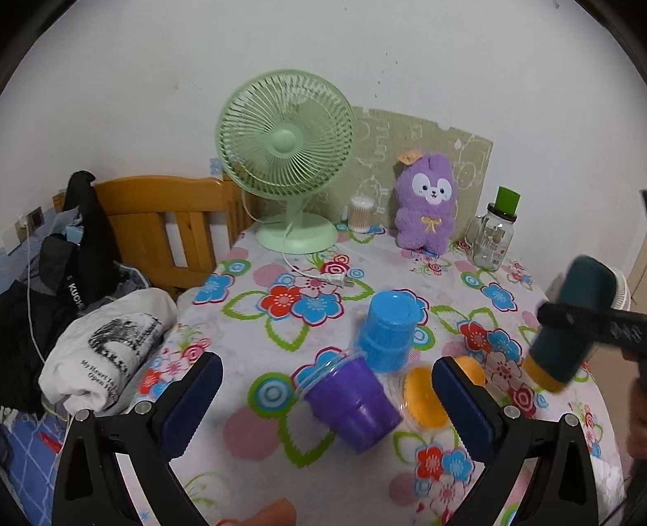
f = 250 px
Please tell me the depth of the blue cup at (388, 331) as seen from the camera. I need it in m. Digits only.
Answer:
0.233
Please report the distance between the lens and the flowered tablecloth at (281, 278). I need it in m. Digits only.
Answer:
0.402
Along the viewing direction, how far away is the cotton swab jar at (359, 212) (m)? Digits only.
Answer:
0.545
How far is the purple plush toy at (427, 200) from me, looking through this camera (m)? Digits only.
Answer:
0.472
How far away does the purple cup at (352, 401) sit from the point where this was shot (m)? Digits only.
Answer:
0.176
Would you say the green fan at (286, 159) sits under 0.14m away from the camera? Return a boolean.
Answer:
false
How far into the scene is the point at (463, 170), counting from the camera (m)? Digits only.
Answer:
0.510
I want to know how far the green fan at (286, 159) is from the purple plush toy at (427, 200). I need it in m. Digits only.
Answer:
0.295
